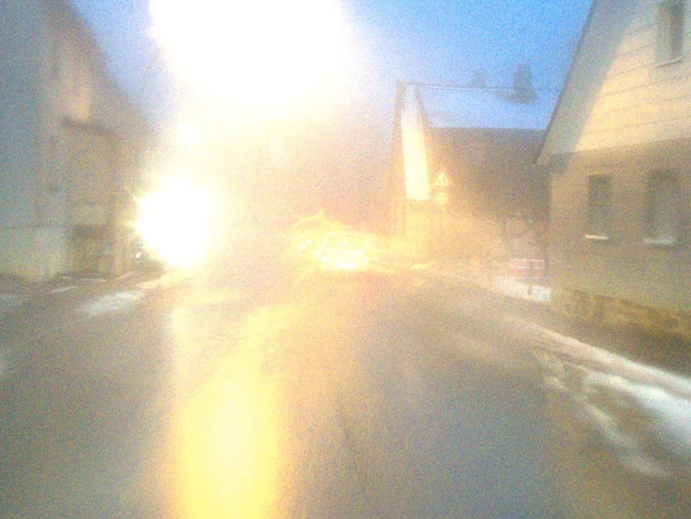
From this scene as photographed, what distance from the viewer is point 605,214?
15.5m

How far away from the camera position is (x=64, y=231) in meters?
25.0

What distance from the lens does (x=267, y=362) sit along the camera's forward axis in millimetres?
10782

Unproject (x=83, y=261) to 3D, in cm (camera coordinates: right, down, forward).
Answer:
(-772, 5, 2780)

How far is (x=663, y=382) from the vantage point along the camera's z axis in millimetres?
9956

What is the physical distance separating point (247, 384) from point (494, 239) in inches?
1106

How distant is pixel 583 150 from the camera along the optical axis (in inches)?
627

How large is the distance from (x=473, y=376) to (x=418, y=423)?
8.52 ft

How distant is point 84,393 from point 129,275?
1898 centimetres

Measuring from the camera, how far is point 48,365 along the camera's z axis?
998cm

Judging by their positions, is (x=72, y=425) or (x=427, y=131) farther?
(x=427, y=131)

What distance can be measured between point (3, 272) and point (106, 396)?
14089 mm

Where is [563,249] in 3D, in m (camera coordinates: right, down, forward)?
(3.78, -0.17, 16.42)

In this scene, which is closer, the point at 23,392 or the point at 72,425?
the point at 72,425

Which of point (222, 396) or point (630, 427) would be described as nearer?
point (630, 427)

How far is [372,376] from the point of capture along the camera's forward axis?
9.95 meters

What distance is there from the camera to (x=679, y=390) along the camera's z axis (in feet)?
31.1

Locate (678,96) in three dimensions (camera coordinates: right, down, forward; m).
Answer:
(4.60, -2.15, 13.05)

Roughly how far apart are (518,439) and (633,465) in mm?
909

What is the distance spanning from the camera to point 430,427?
7.33 metres

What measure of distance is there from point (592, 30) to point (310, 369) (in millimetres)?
8121

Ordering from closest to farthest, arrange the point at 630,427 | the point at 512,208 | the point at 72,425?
the point at 72,425, the point at 630,427, the point at 512,208

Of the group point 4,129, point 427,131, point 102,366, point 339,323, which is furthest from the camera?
point 427,131
